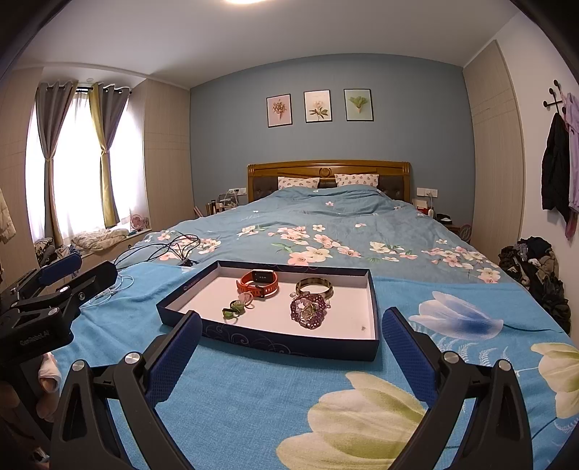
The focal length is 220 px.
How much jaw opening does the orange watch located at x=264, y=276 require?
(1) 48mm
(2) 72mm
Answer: 2
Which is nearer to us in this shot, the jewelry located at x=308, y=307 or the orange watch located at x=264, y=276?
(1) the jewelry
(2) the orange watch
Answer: 1
